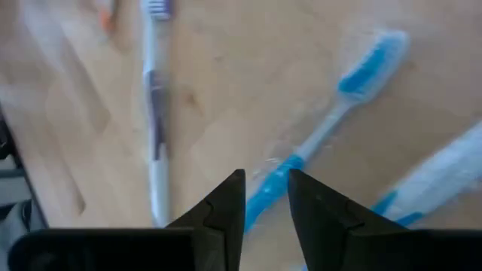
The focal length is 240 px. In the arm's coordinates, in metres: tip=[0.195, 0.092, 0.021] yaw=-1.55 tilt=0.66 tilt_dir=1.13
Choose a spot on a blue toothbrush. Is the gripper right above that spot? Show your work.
Blue toothbrush: at (330, 124)
Where the gripper would land: (283, 170)
Gap right in the image ≈ 0.022 m
Gap up in the image ≈ 0.024 m
Image right, in the arm's axes = (cos(yaw), sin(yaw)) = (cos(-1.55), sin(-1.55)) = (0.021, -1.000)
Image up, in the arm's axes = (-sin(yaw), cos(yaw)) = (1.000, 0.021)
Move = gap right × image right + gap up × image up = 0.022 × (0.021, -1.000) + 0.024 × (1.000, 0.021) = (0.024, -0.021) m
Target = tip + move = (0.195, 0.092) + (0.024, -0.021) = (0.219, 0.071) m
Length of the move = √(0.024² + (-0.021)²) = 0.032 m
Lined up (within 0.02 m)? 0.032 ≥ 0.02, so no
